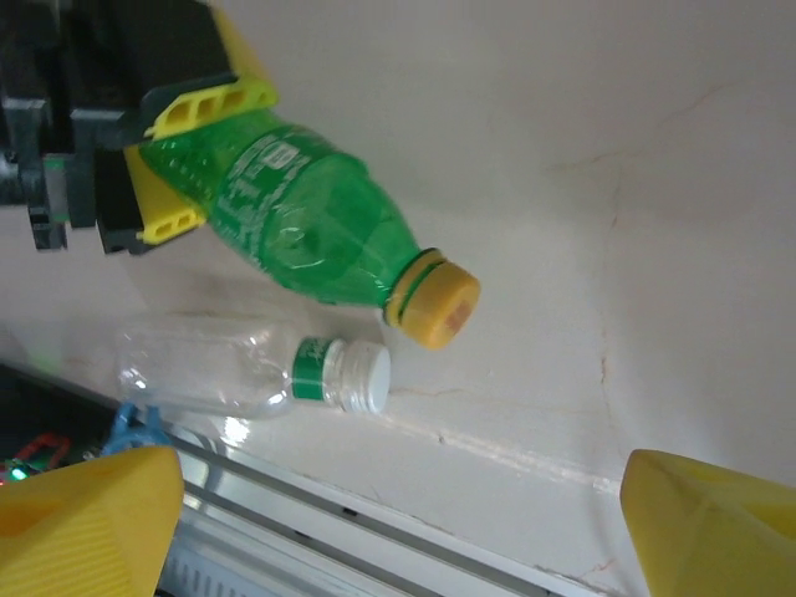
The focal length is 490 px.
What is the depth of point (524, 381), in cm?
26.9
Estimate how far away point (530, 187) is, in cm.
26.5
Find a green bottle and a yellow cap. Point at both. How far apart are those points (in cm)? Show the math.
Green bottle: pixel (289, 199), depth: about 17.0 cm
Yellow cap: pixel (432, 304), depth: about 16.9 cm
Difference across the image: about 6.1 cm
Depth difference = 17.0 - 16.9 = 0.1 cm
Distance = sqrt(difference across the image^2 + depth difference^2) = sqrt(6.1^2 + 0.1^2) = 6.1 cm
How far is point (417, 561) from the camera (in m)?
0.298
